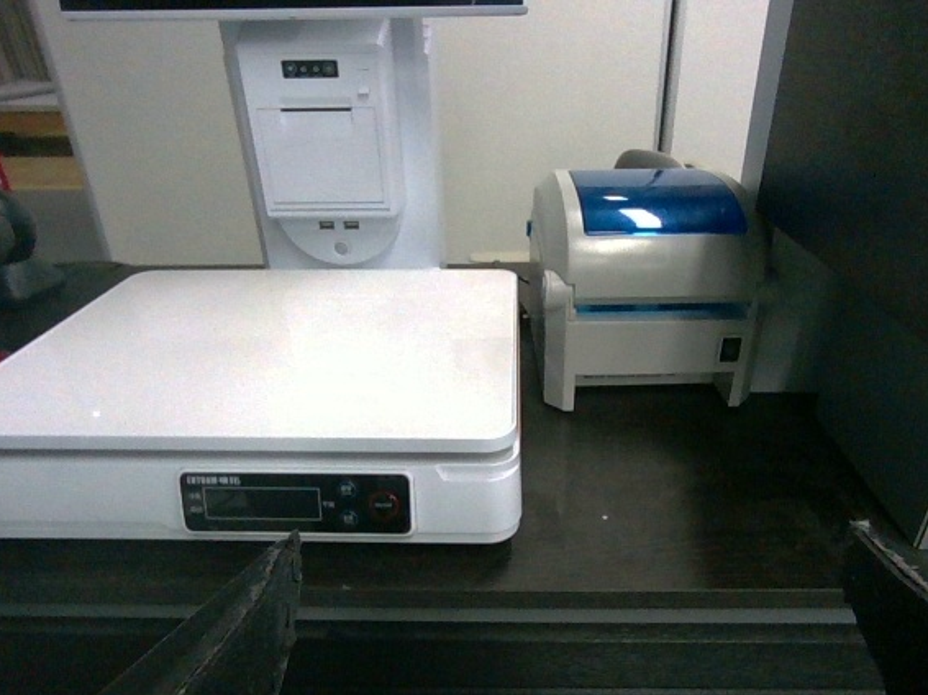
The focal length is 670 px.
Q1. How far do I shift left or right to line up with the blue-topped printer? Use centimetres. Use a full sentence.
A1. The lateral offset of the blue-topped printer from the gripper fingertips is 8.8 cm right.

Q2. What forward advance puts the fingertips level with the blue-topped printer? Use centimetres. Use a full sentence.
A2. Ignoring sideways offset, the blue-topped printer is ahead of the fingertips along the tool axis by 40.4 cm.

